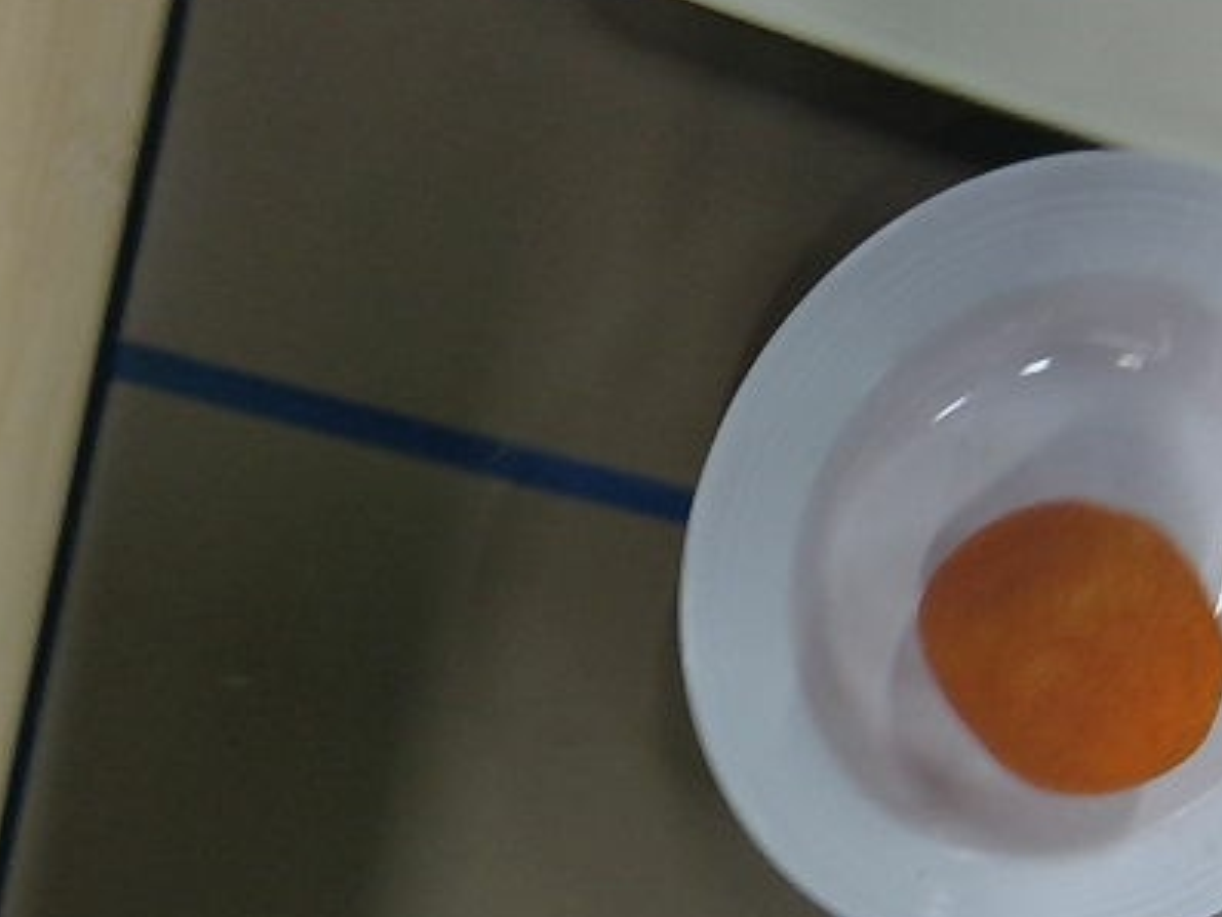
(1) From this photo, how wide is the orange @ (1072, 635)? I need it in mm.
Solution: 66 millimeters
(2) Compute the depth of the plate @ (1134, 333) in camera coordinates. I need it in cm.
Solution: 37.2 centimeters
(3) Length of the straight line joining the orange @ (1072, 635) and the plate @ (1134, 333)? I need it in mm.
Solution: 89 millimeters
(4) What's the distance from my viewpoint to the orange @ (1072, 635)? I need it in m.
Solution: 0.340 meters
